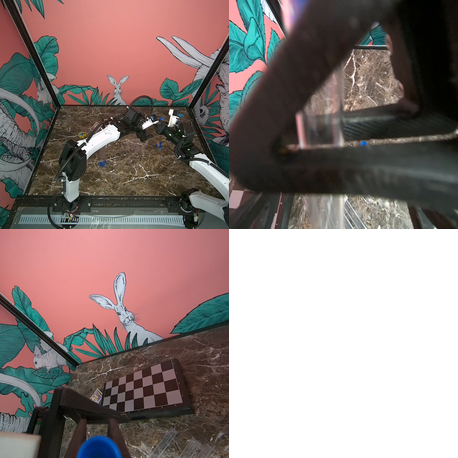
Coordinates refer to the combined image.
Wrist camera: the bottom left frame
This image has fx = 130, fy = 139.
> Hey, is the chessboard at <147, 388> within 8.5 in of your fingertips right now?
No
